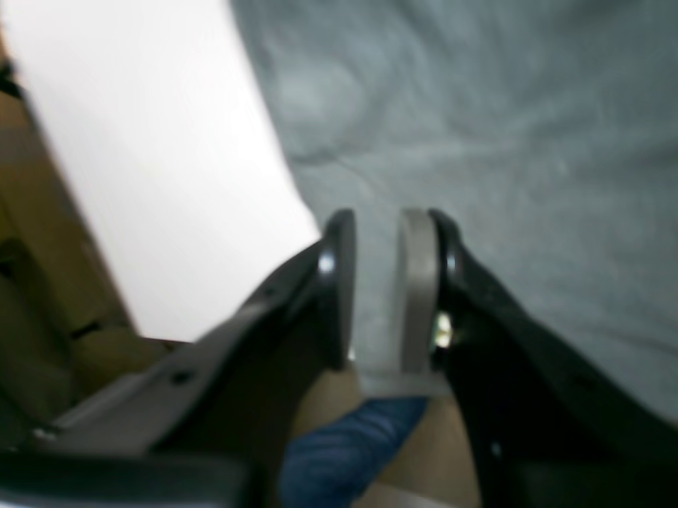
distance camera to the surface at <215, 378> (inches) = 2.5
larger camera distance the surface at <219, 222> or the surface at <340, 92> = surface at <219, 222>
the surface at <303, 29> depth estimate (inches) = 6.5
